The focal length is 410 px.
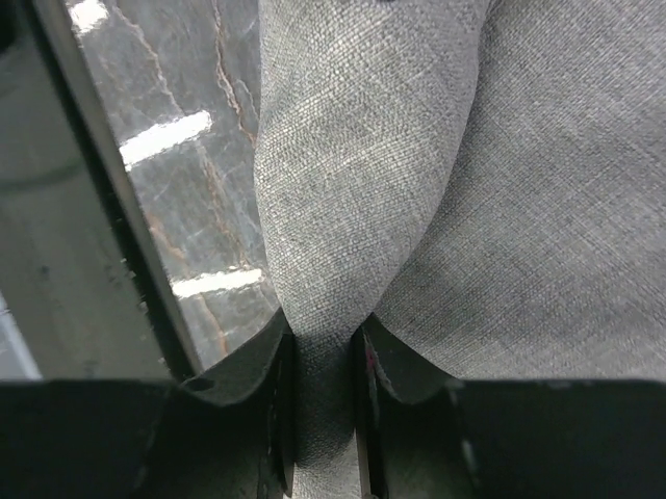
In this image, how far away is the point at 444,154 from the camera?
108mm

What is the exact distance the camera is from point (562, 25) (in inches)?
4.07

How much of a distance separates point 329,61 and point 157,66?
8.9 cm

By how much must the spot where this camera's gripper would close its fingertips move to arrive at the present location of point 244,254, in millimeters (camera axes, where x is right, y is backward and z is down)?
(-34, -18, -19)

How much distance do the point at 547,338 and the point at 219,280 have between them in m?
0.128

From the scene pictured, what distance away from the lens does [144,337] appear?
0.684 feet

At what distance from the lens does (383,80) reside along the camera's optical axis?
0.100 metres

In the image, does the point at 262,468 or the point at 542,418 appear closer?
the point at 542,418

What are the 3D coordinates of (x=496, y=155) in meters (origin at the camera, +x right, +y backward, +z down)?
(0.048, -0.118, -0.028)

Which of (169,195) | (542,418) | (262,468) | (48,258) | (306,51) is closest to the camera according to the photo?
(542,418)

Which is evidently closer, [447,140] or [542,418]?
[542,418]

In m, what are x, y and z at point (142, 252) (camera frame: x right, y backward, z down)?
(-0.090, -0.194, 0.001)

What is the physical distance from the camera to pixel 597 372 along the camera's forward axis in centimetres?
12.7

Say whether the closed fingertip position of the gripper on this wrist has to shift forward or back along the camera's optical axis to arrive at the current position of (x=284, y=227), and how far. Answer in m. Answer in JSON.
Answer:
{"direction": "back", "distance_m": 0.040}

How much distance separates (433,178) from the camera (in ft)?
0.354

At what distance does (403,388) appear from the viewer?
0.071 meters

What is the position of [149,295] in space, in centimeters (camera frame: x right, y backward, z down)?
(-9.0, -20.1, 2.2)

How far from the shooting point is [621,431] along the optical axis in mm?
31

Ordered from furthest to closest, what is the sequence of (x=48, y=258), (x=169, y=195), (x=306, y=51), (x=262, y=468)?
1. (x=48, y=258)
2. (x=169, y=195)
3. (x=306, y=51)
4. (x=262, y=468)

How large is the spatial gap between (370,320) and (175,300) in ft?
0.378

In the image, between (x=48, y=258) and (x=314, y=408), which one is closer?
(x=314, y=408)

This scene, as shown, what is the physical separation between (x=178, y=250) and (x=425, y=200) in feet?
0.389

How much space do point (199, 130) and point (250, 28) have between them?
42 millimetres

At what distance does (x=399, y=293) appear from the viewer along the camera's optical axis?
14.1 centimetres

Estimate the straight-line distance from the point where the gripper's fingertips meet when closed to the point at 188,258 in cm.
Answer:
7.1

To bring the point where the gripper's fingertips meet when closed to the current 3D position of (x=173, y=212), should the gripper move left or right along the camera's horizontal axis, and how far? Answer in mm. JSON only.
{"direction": "left", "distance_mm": 66}

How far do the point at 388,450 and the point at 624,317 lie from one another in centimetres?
9.3
